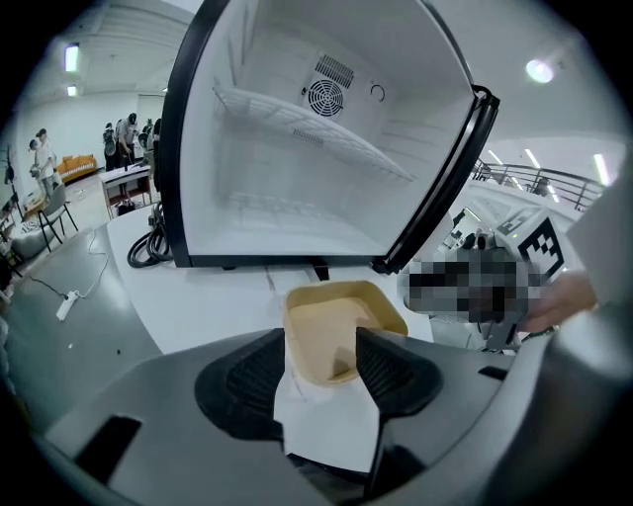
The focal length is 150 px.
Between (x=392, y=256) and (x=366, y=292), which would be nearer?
(x=366, y=292)

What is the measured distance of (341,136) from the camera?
19.2 cm

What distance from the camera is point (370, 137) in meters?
0.327

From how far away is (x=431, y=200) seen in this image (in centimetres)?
25.5

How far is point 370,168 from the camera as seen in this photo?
1.136 feet

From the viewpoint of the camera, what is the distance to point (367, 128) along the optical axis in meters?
0.309

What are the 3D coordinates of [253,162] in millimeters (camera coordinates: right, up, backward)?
(-138, 196, -272)

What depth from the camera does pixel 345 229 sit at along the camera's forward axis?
1.114 feet

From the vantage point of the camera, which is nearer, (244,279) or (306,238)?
(244,279)

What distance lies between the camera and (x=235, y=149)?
9.40 inches

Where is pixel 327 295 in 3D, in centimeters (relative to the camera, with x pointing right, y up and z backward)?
(1.3, -6.2, -21.9)

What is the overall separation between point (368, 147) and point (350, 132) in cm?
4.0

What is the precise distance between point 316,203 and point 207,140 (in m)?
0.304

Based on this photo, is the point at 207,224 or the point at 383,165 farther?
the point at 383,165

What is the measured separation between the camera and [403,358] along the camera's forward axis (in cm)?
4.8

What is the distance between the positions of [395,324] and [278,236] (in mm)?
227

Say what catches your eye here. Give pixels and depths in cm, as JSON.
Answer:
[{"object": "container", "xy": [341, 310], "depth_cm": 22.0}]

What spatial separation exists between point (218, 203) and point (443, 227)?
0.469m
